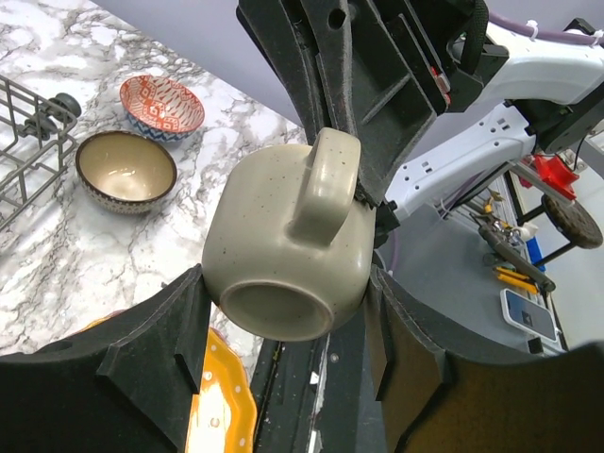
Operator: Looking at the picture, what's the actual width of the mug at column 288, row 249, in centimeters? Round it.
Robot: 6 centimeters
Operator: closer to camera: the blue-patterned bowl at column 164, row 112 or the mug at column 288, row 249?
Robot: the mug
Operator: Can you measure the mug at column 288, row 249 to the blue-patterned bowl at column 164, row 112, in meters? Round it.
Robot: 0.56 meters
